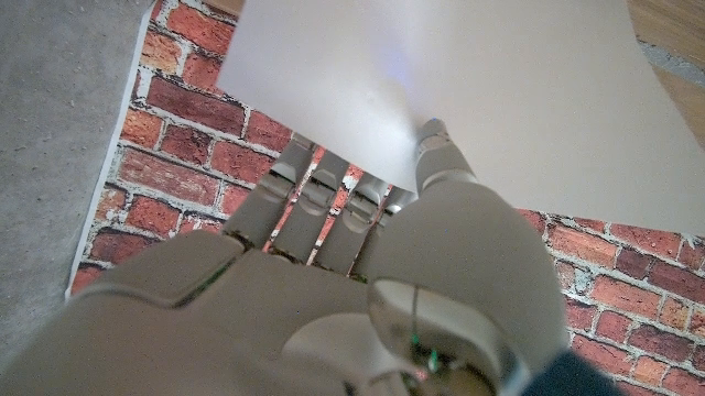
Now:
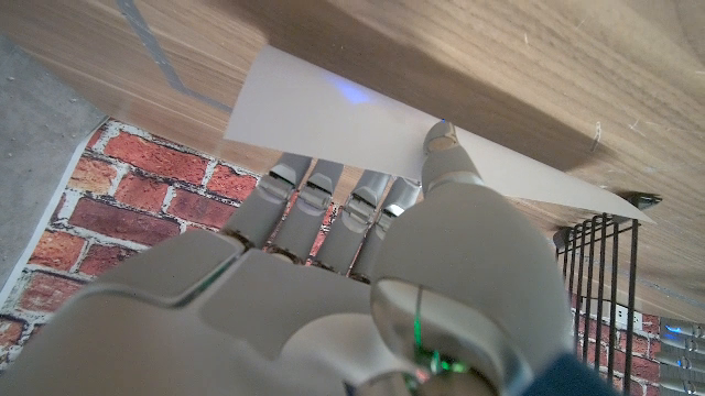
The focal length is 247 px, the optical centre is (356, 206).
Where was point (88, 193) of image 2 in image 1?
[159, 71]
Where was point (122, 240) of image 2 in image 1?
[194, 122]
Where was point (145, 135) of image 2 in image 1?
[204, 9]
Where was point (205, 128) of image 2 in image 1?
out of view
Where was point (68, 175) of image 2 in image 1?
[139, 50]
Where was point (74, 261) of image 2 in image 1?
[156, 140]
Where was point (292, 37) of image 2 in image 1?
out of view
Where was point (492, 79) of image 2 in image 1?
out of view
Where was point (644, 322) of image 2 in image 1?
out of view
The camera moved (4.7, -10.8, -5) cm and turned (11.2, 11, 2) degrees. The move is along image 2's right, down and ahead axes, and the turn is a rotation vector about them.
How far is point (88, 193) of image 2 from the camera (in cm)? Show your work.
In image 1: (159, 71)
Lens distortion: small, but non-square pixels can throw off triangulation
Depth by eye ≈ 46.3 cm
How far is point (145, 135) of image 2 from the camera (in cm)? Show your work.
In image 1: (204, 9)
Lens distortion: small, but non-square pixels can throw off triangulation
Depth by eye ≈ 51.3 cm
